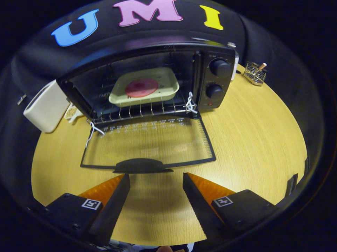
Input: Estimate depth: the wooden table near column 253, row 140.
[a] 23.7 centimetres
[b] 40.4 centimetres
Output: [a] 23.7 centimetres
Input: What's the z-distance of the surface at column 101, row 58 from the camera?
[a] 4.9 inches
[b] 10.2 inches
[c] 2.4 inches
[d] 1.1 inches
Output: [a] 4.9 inches
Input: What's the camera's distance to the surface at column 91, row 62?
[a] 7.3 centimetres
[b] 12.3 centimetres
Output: [b] 12.3 centimetres
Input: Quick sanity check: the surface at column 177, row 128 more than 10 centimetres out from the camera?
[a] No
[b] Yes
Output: [b] Yes
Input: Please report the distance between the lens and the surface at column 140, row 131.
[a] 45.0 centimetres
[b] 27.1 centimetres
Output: [b] 27.1 centimetres
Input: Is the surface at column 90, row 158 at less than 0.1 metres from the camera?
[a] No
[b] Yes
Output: [a] No
